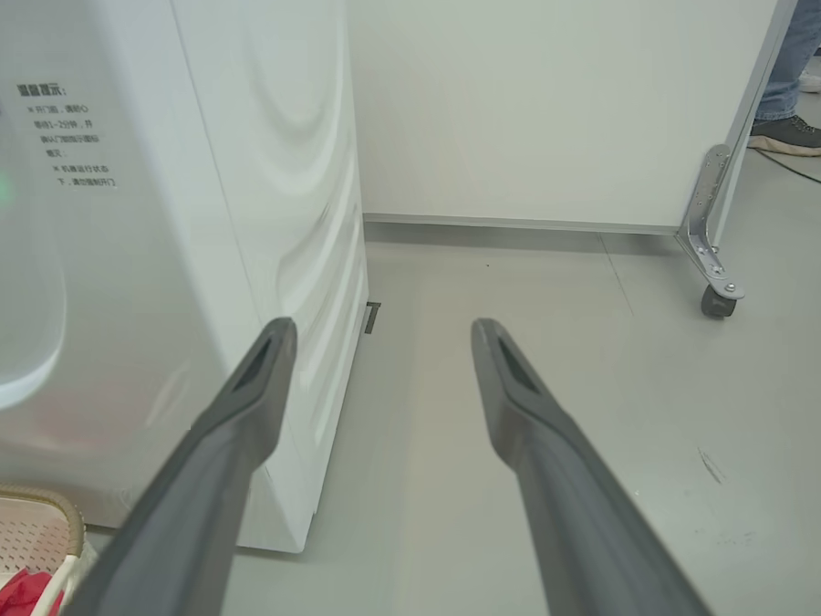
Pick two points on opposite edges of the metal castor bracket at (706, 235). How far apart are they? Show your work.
Real span ≈ 25.4 cm
Edge pixels: (700, 168), (715, 317)
Span in the image = √((715 - 700)² + (317 - 168)²) = 150 px
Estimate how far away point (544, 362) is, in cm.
67.2
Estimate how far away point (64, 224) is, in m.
0.22
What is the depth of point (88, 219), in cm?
21.7
